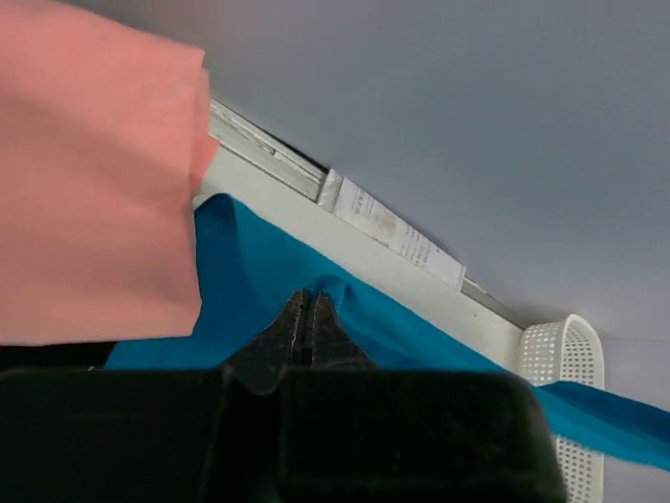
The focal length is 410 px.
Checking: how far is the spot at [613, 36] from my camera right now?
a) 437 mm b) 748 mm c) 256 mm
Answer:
c
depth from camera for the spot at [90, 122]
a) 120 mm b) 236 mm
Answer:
b
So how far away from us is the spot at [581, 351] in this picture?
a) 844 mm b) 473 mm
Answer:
a
